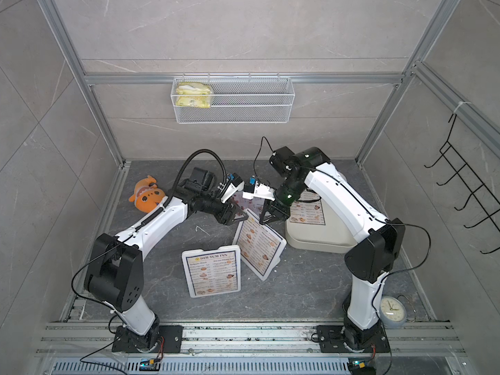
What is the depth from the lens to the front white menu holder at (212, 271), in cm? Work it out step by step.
True size ≈ 17.3 cm
Edges: (184, 274), (241, 268)
Size in pixels = √((241 - 184)² + (274 - 268)²) = 57 px
Focal length ≈ 250 px
Depth = focal length · true size / size in pixels = 250 · 17.3 / 57 = 75.9 cm
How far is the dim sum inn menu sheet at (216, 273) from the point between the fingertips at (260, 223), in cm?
20.5
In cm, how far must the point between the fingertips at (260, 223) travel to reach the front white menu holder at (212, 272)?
21.1
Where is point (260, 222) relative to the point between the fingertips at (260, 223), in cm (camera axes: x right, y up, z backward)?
-0.3, 0.3, 0.9
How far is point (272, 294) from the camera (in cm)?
83.9
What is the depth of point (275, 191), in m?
0.711
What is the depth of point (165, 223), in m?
0.550
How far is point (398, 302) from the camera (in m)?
0.776
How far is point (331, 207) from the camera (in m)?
0.563
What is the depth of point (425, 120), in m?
0.873
